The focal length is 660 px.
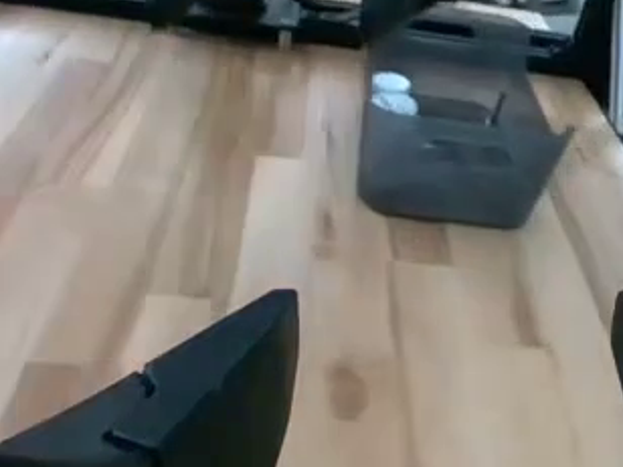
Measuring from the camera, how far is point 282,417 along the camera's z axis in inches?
3.87

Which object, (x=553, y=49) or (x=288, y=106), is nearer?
(x=288, y=106)

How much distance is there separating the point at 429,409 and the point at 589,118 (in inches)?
15.45

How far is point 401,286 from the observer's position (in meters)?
0.398

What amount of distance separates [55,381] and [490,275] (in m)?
0.251

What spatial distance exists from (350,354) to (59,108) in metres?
0.305

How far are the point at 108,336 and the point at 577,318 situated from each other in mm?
268

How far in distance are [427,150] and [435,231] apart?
6.3cm

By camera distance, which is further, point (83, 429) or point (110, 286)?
point (110, 286)

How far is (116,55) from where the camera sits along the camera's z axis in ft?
1.922

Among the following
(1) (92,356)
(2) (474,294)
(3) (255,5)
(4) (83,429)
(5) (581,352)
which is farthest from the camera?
(3) (255,5)

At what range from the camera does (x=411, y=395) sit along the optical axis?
1.103 ft

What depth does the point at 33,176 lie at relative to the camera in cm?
44.8

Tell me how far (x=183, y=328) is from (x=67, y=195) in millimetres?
137

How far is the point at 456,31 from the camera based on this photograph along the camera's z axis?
561 mm

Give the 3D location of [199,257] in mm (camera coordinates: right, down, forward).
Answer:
(-64, 14, 403)

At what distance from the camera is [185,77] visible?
1.874 ft

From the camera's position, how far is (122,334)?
0.354 m

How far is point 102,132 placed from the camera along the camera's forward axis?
493 millimetres

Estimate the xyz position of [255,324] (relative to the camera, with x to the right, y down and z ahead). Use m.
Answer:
(-0.007, 0.012, 0.092)

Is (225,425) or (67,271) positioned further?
(67,271)

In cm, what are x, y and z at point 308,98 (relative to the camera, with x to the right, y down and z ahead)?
(-0.1, -11.7, 56.7)

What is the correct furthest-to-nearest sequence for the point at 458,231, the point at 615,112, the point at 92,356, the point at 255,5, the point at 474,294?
the point at 255,5 → the point at 615,112 → the point at 458,231 → the point at 474,294 → the point at 92,356
